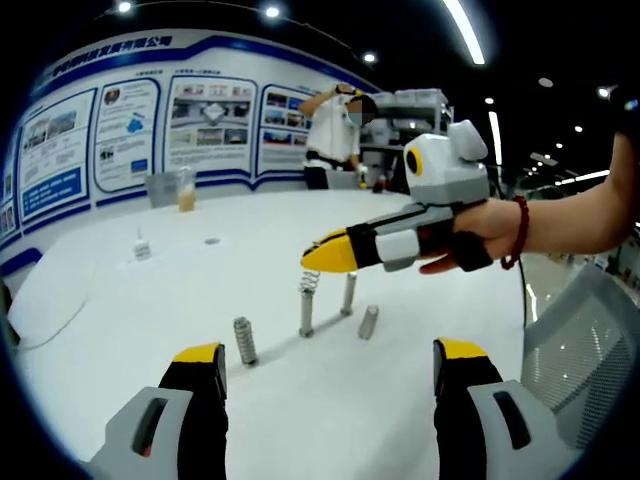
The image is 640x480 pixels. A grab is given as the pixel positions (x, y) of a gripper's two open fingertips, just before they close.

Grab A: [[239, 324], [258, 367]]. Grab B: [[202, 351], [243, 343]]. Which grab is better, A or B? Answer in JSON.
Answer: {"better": "A", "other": "finger_hits_object"}

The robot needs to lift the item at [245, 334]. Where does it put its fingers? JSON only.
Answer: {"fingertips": [[225, 350], [265, 339]]}

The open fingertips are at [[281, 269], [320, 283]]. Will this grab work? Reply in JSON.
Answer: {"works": false, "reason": "misses"}

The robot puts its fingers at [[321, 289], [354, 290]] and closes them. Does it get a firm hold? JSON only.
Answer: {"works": false, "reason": "misses"}

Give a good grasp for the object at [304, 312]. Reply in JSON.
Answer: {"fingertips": [[290, 299], [327, 301]]}

